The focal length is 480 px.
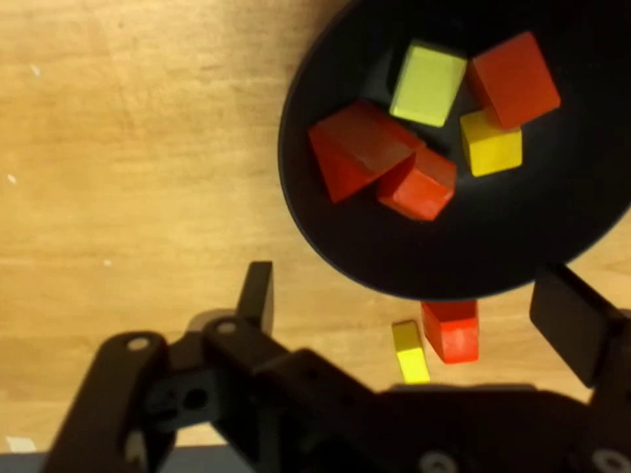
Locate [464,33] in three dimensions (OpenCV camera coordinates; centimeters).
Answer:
(7.6, -10.3, 24.5)

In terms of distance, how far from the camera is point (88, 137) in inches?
11.01

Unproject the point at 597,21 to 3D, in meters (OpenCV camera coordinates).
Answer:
(0.120, -0.092, 0.204)

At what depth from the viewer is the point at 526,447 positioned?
0.080 metres

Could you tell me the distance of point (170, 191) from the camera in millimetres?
299

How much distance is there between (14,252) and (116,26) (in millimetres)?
173

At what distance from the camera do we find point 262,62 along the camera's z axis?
0.256m

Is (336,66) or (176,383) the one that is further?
(336,66)

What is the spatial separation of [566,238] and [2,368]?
1.371ft

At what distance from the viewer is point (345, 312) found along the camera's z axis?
0.354 m

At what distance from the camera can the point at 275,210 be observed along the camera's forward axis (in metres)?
0.306

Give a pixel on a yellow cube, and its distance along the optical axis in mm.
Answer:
[492, 148], 251 mm

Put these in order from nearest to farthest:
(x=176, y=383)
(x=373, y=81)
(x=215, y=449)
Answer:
(x=176, y=383) < (x=373, y=81) < (x=215, y=449)

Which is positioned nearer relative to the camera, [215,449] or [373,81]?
[373,81]

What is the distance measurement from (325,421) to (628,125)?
22.0cm

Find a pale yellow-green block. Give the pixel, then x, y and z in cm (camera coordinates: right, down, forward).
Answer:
(429, 85), at (5.4, -7.2, 23.0)

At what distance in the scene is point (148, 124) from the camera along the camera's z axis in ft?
0.902

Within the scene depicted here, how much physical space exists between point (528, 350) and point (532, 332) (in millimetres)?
20

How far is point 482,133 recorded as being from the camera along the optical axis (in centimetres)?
25.0
